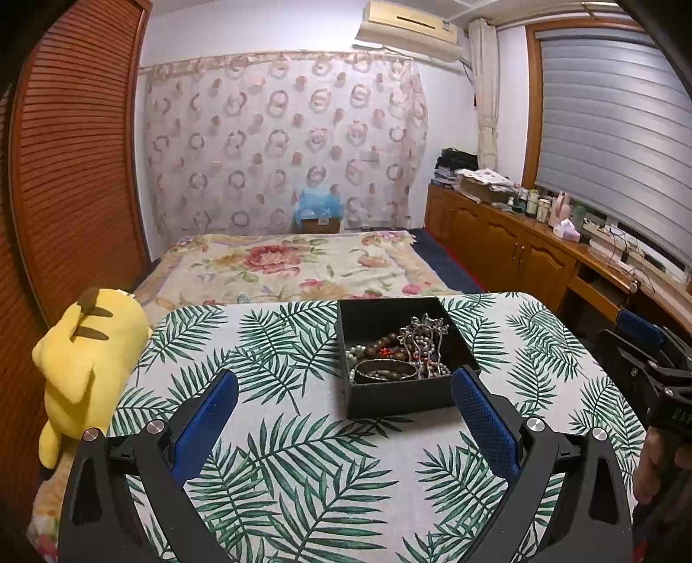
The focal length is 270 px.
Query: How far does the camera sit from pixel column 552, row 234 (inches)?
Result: It's about 44.5 in away.
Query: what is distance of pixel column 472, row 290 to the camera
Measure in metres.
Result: Pixel column 472, row 290 sits about 1.016 m away.
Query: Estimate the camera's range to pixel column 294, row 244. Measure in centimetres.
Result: Around 131.8 cm.
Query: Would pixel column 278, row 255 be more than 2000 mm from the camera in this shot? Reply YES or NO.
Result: NO.
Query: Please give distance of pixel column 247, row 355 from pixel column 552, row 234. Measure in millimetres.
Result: 1572 mm
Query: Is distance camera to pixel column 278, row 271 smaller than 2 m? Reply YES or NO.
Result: YES.
